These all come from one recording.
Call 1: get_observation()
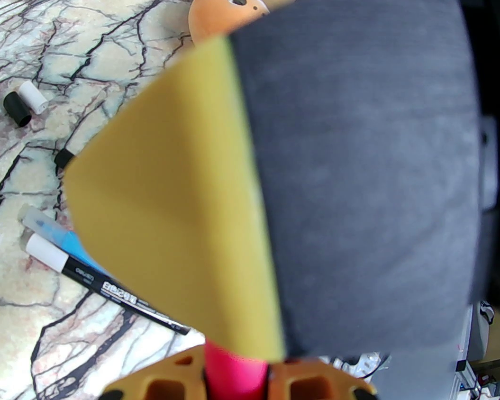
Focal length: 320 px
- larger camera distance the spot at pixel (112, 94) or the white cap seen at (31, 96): The spot at pixel (112, 94).
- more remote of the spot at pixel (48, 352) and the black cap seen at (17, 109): The black cap seen at (17, 109).
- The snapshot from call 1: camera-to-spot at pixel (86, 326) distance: 19.1 centimetres.
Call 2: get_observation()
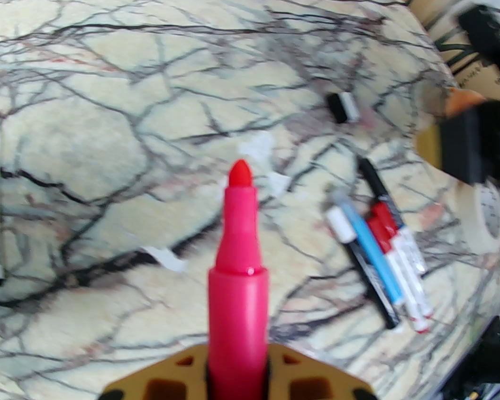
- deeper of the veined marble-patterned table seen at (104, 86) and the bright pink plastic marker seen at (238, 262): The veined marble-patterned table.
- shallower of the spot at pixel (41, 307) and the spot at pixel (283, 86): The spot at pixel (41, 307).
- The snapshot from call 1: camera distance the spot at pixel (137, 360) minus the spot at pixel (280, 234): 17.4 centimetres.
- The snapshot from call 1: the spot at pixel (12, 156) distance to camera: 19.4 centimetres.
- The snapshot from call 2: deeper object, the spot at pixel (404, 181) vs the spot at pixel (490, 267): The spot at pixel (490, 267).
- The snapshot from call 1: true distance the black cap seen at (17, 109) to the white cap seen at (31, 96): 1.8 centimetres.
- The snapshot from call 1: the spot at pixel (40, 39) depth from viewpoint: 23.3 centimetres.
